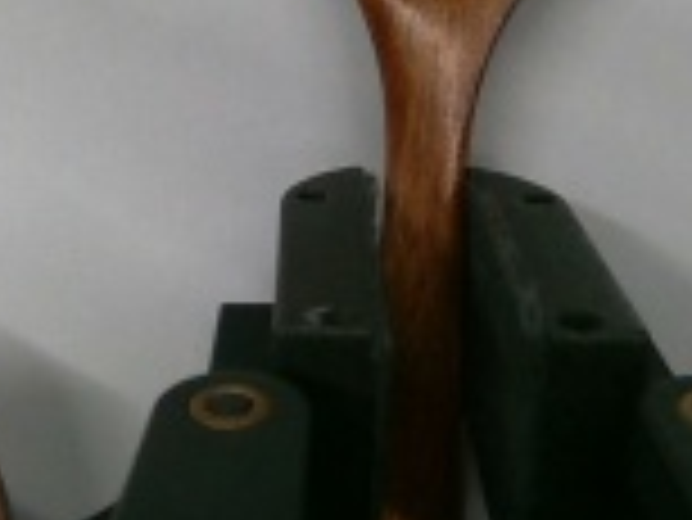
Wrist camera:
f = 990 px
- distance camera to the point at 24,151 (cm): 11.4
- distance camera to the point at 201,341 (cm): 11.1
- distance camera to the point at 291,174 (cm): 11.4
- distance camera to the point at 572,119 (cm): 11.6
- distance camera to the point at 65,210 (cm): 11.3
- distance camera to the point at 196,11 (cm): 11.7
